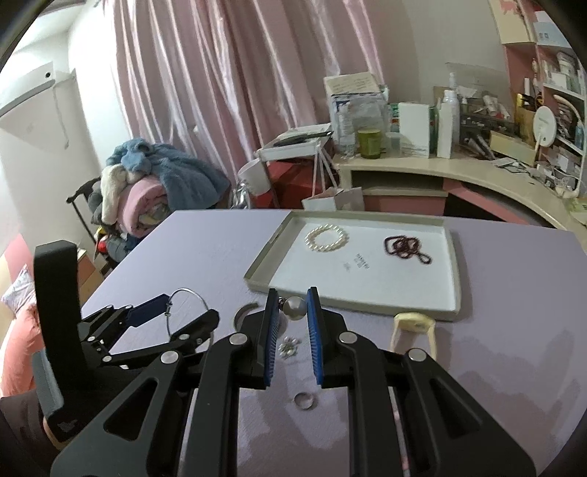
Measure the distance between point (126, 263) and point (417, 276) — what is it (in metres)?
0.67

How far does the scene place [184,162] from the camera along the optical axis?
42.77 inches

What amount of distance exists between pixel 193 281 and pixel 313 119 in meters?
0.88

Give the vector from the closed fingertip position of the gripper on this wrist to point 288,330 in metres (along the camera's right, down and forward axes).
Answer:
(-0.007, 0.079, 0.142)

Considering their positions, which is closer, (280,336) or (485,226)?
(280,336)

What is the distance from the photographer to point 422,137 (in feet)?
2.02

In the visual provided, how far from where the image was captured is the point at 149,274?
1.409 feet

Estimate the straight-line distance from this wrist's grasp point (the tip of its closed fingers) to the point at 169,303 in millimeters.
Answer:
159

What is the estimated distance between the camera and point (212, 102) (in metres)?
0.98

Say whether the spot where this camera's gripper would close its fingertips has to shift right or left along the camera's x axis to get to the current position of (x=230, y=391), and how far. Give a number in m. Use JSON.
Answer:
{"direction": "left", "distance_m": 0.020}

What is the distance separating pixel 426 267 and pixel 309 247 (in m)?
0.20

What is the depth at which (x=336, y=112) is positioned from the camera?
2.352 ft

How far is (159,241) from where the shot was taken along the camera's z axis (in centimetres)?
53.7

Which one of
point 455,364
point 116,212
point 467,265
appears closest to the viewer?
point 455,364

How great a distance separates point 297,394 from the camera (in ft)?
0.65

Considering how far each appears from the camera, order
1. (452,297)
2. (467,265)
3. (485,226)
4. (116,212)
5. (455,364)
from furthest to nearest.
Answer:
(116,212), (485,226), (467,265), (452,297), (455,364)

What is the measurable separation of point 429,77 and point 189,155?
4.278 ft

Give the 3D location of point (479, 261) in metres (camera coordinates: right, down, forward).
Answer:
(0.298, 0.037, 0.271)

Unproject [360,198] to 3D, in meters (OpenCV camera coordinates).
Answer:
(0.223, -0.135, 0.721)

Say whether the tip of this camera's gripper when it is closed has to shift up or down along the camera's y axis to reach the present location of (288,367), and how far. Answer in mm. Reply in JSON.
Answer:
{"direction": "down", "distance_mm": 110}

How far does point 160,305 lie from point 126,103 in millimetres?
1711

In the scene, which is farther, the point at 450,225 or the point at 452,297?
the point at 450,225

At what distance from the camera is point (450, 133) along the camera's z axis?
56.4 cm

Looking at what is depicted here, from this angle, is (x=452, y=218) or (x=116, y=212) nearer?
(x=452, y=218)

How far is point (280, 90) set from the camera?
905 mm

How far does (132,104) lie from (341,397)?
6.193 ft

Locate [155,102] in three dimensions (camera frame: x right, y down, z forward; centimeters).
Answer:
(-86.5, -85.4, 103.5)
